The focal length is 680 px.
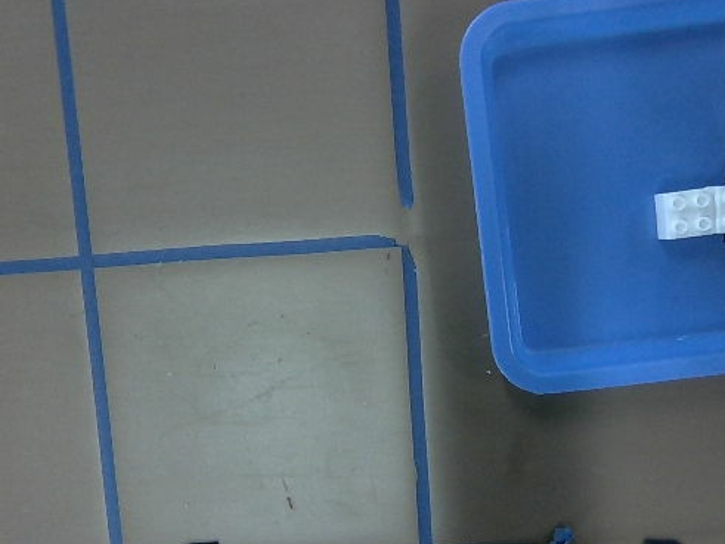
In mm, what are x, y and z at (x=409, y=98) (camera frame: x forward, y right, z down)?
(499, 34, -126)

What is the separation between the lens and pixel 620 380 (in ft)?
1.544

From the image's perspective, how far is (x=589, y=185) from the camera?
49.2cm

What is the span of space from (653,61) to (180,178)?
1.153ft

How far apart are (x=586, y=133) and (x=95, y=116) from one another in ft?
1.182

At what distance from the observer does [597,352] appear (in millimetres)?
495

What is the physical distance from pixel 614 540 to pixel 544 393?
127mm

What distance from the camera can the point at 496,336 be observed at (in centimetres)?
47.3

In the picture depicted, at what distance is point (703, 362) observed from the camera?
0.467m

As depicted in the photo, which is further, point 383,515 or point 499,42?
point 383,515

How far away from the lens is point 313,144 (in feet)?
1.661

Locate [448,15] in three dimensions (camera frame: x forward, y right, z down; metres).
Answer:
(0.493, 0.061, -0.183)

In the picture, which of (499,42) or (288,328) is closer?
(499,42)

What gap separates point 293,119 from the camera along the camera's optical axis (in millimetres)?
506

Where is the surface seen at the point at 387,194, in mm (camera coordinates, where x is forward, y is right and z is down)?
(504, 19, -57)

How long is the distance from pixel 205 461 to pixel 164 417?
0.154ft

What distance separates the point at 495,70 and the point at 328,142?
0.130 metres

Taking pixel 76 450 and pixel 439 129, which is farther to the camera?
pixel 76 450

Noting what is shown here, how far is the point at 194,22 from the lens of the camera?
1.663ft

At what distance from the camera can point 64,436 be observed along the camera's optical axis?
0.535 meters

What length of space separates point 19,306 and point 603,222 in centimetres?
44.3
